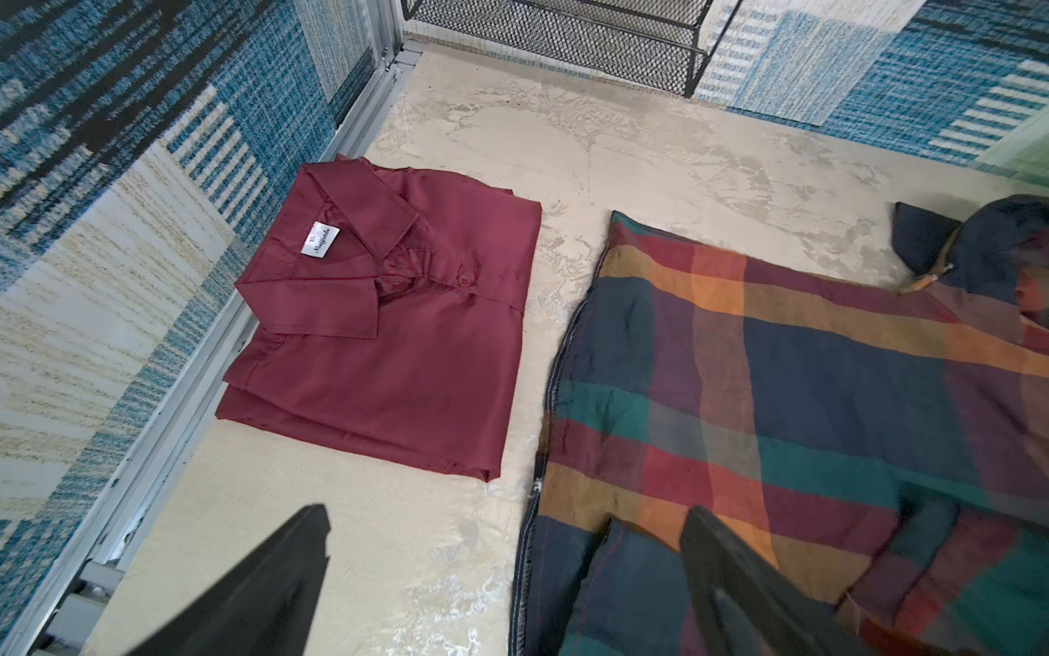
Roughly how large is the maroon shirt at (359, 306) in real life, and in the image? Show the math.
True size ~ 24.1 cm
Edges: (236, 285), (520, 335)
Size in the image = sqrt((520 - 236)**2 + (335 - 285)**2) = 288 px
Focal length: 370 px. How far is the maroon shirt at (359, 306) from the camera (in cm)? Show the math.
Distance from the camera = focal length * true size / size in the image = 370 * 24.1 / 288 = 31.0 cm
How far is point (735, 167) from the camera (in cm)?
45.9
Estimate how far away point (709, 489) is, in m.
0.279
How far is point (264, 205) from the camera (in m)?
0.410
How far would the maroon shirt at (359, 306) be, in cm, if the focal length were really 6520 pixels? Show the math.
Distance from the camera = focal length * true size / size in the image = 6520 * 24.1 / 288 = 545.6 cm
